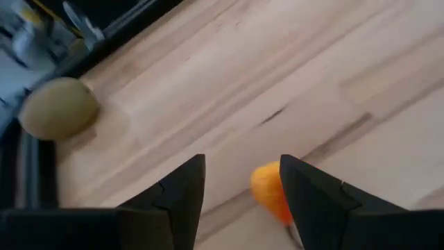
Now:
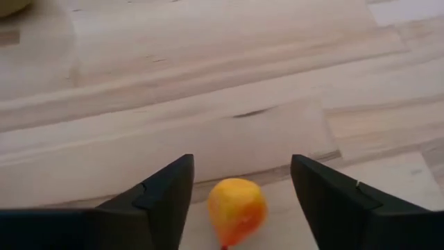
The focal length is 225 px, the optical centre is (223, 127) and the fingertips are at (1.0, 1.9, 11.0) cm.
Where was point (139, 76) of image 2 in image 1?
[179, 123]
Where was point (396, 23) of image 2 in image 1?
out of view
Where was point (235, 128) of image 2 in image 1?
[263, 132]
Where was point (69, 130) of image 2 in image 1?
[142, 183]
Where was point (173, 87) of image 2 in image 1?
[206, 121]
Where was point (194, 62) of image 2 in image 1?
[216, 96]
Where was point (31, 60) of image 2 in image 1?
[107, 145]
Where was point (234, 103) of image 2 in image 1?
[256, 114]
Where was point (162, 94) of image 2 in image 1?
[199, 129]
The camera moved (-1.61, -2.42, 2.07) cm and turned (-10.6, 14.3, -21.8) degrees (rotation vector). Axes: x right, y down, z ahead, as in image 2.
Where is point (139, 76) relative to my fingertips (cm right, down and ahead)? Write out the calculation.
Same point in image 1: (179, 123)
Lens distortion: small
Corrected for the turn = (179, 123) rotated by (10.6, -14.3, 21.8) degrees = (129, 50)
Parallax in y = 50 - 76 = -26 px
Pixels from centre = 50 - 127 = -77 px
Depth = (focal length * move down - pixels from centre * move ahead) / parallax = (225 * (-2.42) - (-77) * 2.07) / (-26) = (-544.5 - (-159.39)) / (-26) = -385.11 / (-26) = 14.8 cm
Right of the camera = (x - centre x) * depth / focal length = (139 - 223) * 14.8 / 225 = -5.5 cm
Down from the camera = (y - centre y) * depth / focal length = (76 - 127) * 14.8 / 225 = -3.4 cm
Offset = (right, down, depth) - fingertips = (-5.5, -3.4, 14.8) - (1.0, 1.9, 11.0) = (-6.5, -5.3, 3.8) cm
Between the fingers? no
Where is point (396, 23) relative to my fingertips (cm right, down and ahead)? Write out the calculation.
Same point in image 1: out of view, so can't triangulate
Depth by eye ≈ 17.6 cm
Right of the camera ≈ 13.7 cm
Down from the camera ≈ -8.2 cm
Offset = (right, down, depth) - fingertips = (13.7, -8.2, 17.6) - (1.0, 1.9, 11.0) = (12.7, -10.1, 6.6) cm
Between the fingers? no
